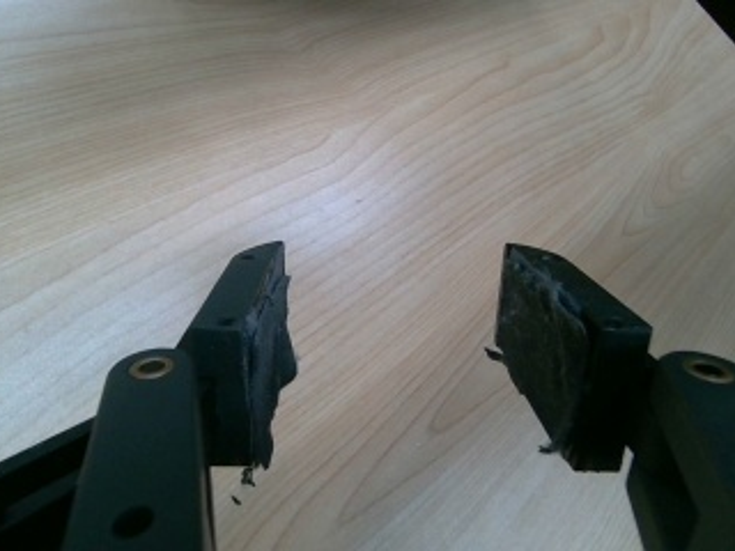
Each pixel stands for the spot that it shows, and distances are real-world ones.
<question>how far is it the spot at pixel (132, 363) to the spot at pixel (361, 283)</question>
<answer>about 0.142 m</answer>
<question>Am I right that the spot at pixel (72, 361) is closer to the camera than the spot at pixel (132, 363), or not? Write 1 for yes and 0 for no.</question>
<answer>0</answer>
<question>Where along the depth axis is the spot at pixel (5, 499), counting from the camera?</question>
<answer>about 0.061 m</answer>
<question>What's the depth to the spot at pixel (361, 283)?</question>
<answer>about 0.210 m</answer>
